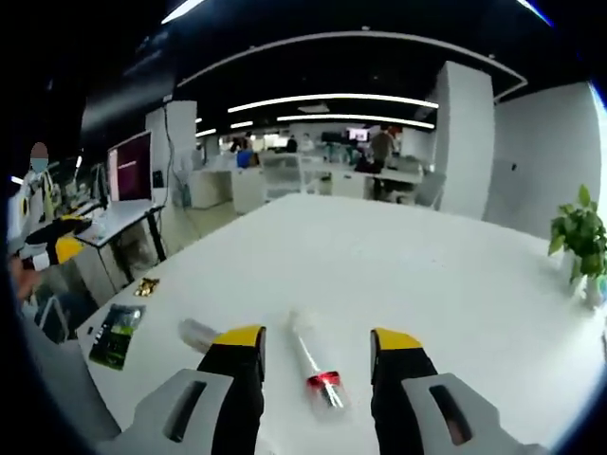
Distance between the spot at (437, 87) and the spot at (299, 194) please
[cm] Use a full sentence.
Going straight from the spot at (437, 87) to the spot at (299, 194) covers 327.6 cm.
Distance between the spot at (157, 270) and the spot at (225, 163) please
[cm] Use a full sentence.
Going straight from the spot at (157, 270) to the spot at (225, 163) covers 290.6 cm.
Distance between the spot at (316, 250) and the spot at (388, 237) please
[cm] Use a full sentence.
Going straight from the spot at (316, 250) to the spot at (388, 237) covers 24.9 cm.
For my depth test, please say which of the spot at (225, 163) and the spot at (316, 250) is the farther object. Use a full sentence.
Of the two, the spot at (225, 163) and the spot at (316, 250), the farther is the spot at (225, 163).
Camera-to-spot at (299, 194) range (cm)? Use a full sentence.
The z-distance from the camera to the spot at (299, 194) is 110.4 cm.
